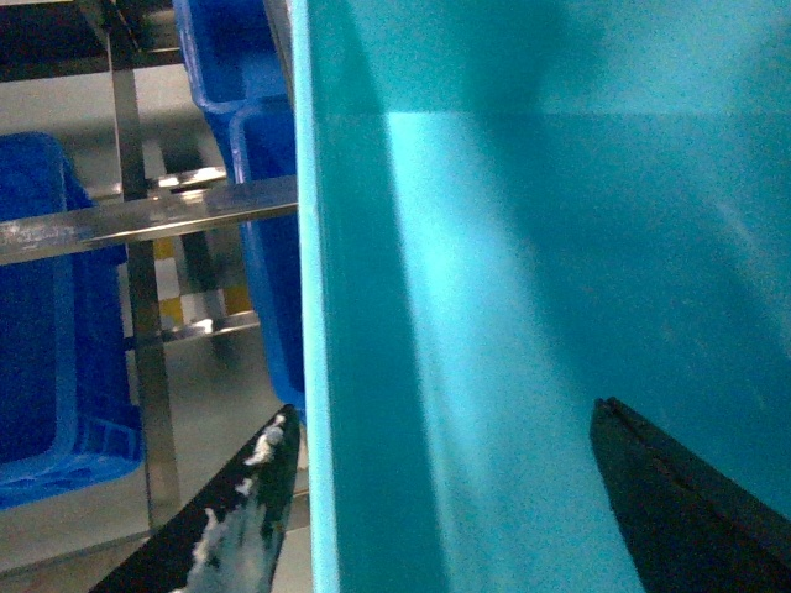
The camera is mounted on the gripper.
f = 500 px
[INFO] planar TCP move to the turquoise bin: right 0.056 m, up 0.002 m
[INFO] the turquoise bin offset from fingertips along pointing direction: 0.150 m
